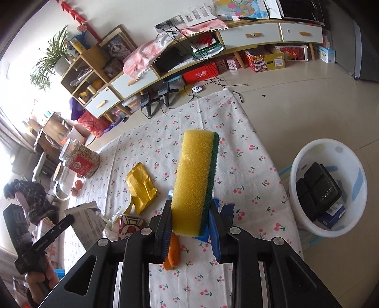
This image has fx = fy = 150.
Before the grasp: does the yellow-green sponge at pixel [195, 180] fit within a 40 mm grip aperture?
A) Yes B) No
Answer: A
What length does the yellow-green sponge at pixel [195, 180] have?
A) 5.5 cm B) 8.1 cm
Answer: B
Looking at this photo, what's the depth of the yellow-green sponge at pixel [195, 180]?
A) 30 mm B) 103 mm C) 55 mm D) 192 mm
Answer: B
